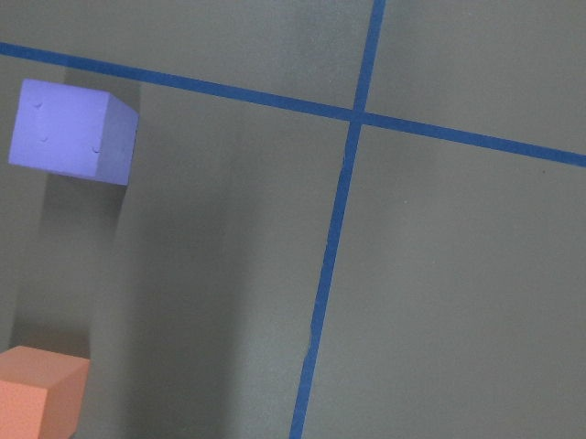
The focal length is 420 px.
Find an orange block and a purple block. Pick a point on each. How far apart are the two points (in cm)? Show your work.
Orange block: pixel (41, 381), depth ≈ 29.8 cm
Purple block: pixel (76, 132), depth ≈ 29.2 cm
Offset across the image ≈ 17.8 cm
Depth offset = 29.8 - 29.2 = 0.6 cm
Total distance = √(offset across the image² + depth offset²) = √(17.8² + 0.6²) = 17.8 cm
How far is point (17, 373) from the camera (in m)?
0.302
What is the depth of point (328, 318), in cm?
35.7
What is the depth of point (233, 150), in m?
0.356
